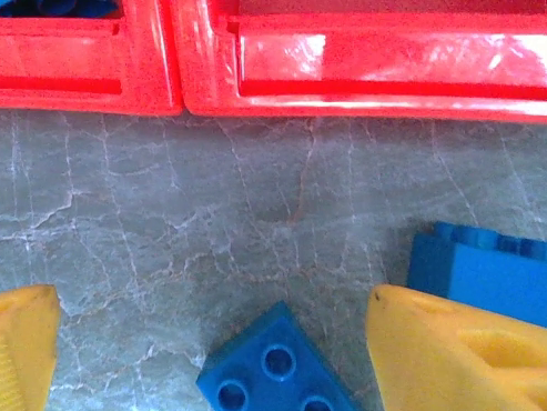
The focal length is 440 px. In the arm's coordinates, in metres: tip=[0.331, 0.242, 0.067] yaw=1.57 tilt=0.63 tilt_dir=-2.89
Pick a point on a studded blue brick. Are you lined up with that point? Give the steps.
Studded blue brick: pixel (273, 373)
Where the gripper would land if lowered straight down: (240, 272)
Gap right in the picture ≈ 0.012 m
Gap up in the picture ≈ -0.023 m
Picture right, in the arm's axes = (cos(yaw), sin(yaw)) = (cos(1.57), sin(1.57)) = (0.001, 1.000)
Picture up, in the arm's axes = (-sin(yaw), cos(yaw)) = (-1.000, 0.001)
Move = gap right × picture right + gap up × picture up = 0.012 × (0.001, 1.000) + (-0.023) × (-1.000, 0.001) = (0.023, 0.012) m
Goal = tip + move = (0.331, 0.242) + (0.023, 0.012) = (0.354, 0.254) m
Distance to move = √(0.023² + 0.012²) = 0.026 m
Lined up (within 0.02 m)? 0.026 ≥ 0.02, so no
